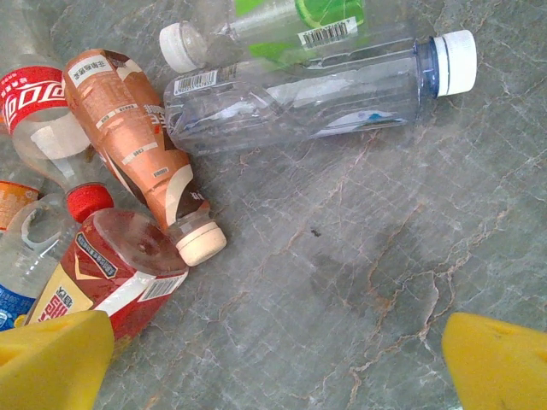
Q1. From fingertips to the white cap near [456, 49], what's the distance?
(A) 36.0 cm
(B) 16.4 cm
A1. B

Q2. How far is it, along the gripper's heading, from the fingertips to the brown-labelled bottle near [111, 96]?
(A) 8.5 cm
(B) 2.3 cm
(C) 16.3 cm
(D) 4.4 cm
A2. C

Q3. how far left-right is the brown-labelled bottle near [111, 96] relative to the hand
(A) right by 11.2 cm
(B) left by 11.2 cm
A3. B

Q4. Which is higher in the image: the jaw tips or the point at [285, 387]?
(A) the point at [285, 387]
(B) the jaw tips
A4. B

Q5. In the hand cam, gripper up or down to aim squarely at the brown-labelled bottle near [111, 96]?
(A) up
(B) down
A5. A

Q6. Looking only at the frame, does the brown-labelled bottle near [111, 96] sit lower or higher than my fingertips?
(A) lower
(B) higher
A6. B

